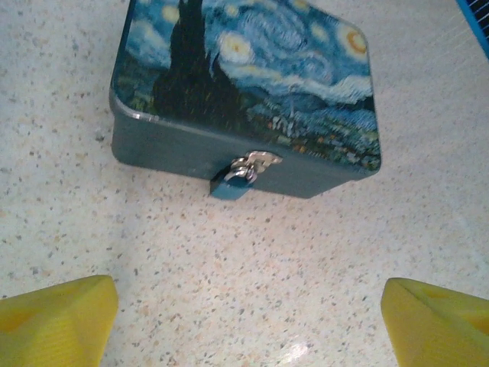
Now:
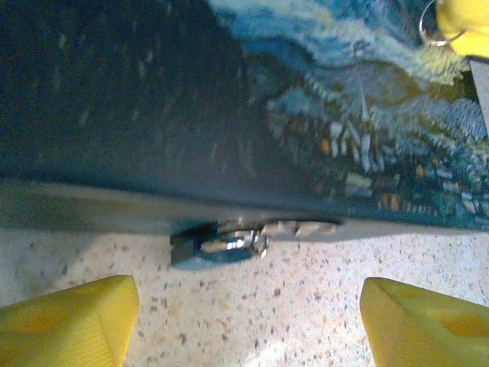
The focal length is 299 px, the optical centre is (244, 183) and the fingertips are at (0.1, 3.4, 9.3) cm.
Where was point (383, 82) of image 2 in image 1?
[305, 101]
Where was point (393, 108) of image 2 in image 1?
[310, 112]
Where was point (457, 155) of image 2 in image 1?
[348, 136]
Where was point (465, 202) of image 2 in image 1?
[349, 157]
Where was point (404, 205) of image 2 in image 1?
[307, 151]
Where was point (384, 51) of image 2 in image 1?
[308, 88]
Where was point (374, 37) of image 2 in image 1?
[303, 82]
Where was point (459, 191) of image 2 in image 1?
[346, 151]
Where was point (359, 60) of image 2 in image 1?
[292, 93]
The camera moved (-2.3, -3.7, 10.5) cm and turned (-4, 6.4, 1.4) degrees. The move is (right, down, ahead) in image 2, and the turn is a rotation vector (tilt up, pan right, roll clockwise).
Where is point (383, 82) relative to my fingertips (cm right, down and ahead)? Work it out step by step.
Same point in image 1: (305, 101)
Lens distortion: small
Without the rotation = (305, 101) rotated by (4, -6.4, -1.4) degrees = (270, 79)
Disparity in x = 270 - 383 = -113 px
Pixels from centre = 270 - 244 = 26 px
Depth = (focal length * move right - pixels from centre * move ahead) / disparity = (299 * (-2.3) - 26 * 10.5) / (-113) = (-687.7 - 273) / (-113) = -960.7 / (-113) = 8.5 cm
Right of the camera = (x - centre x) * depth / focal length = (383 - 244) * 8.5 / 299 = 4.0 cm
Down from the camera = (y - centre y) * depth / focal length = (82 - 183) * 8.5 / 299 = -2.9 cm
From the fingertips = (right, down, depth) - fingertips = (4.0, -2.9, 8.5) - (0.1, 3.4, 9.3) = (3.9, -6.3, -0.8) cm
Between the fingers? no
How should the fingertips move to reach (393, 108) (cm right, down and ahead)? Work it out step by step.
Same point in image 1: (310, 112)
Lens distortion: small
Without the rotation = (310, 112) rotated by (4, -6.4, -1.4) degrees = (275, 90)
Disparity in x = 275 - 393 = -118 px
Pixels from centre = 275 - 244 = 31 px
Depth = (focal length * move right - pixels from centre * move ahead) / disparity = (299 * (-2.3) - 31 * 10.5) / (-118) = (-687.7 - 325.5) / (-118) = -1013.2 / (-118) = 8.6 cm
Right of the camera = (x - centre x) * depth / focal length = (393 - 244) * 8.6 / 299 = 4.3 cm
Down from the camera = (y - centre y) * depth / focal length = (108 - 183) * 8.6 / 299 = -2.2 cm
From the fingertips = (right, down, depth) - fingertips = (4.3, -2.2, 8.6) - (0.1, 3.4, 9.3) = (4.2, -5.6, -0.7) cm
Between the fingers? no
